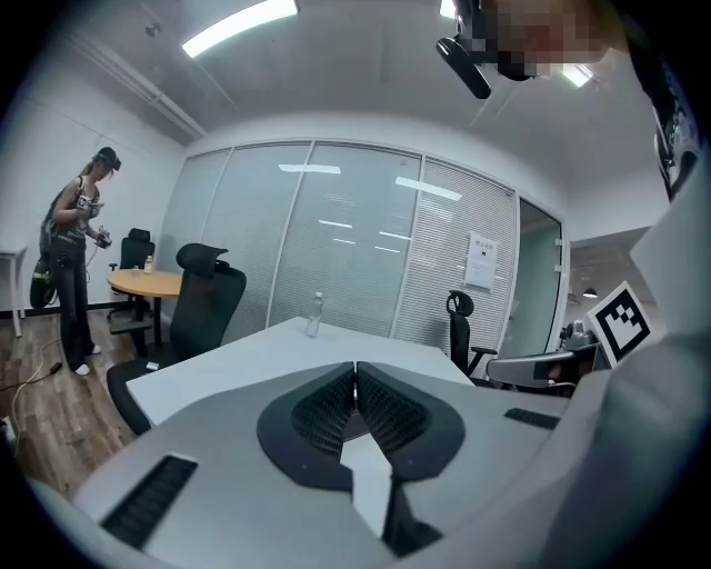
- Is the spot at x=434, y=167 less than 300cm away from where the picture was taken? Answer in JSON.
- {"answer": true}
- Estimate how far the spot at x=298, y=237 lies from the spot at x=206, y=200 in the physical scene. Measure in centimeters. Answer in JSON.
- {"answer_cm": 141.4}
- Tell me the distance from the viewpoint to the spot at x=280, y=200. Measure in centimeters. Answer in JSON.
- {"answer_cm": 141.7}
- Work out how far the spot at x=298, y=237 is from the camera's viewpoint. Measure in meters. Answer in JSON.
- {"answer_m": 1.397}
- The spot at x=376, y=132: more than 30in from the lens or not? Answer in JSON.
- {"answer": true}
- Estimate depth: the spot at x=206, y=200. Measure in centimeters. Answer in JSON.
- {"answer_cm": 149.3}
